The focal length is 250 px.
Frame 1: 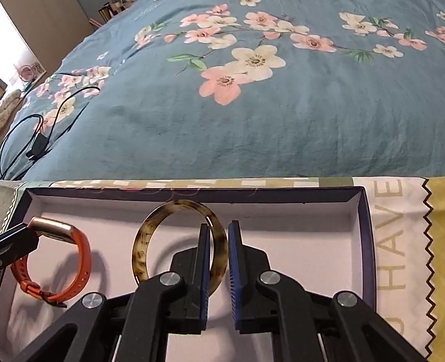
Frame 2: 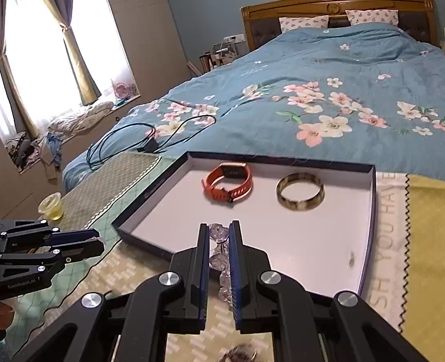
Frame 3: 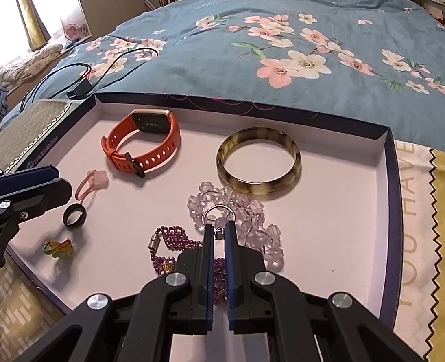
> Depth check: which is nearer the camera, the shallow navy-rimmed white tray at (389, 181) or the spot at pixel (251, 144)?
shallow navy-rimmed white tray at (389, 181)
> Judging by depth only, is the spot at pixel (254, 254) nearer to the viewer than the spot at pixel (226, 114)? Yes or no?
yes
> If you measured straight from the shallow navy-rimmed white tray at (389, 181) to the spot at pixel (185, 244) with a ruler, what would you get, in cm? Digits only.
13.5
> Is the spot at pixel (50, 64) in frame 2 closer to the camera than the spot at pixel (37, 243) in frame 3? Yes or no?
no
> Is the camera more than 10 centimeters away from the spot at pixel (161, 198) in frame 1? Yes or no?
yes
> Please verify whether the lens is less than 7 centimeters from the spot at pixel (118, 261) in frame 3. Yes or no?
no
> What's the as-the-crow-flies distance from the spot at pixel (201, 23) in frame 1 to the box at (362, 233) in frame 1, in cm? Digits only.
53.7
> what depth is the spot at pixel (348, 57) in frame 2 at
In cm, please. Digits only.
112.3
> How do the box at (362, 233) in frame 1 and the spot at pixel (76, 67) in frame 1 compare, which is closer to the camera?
box at (362, 233) in frame 1
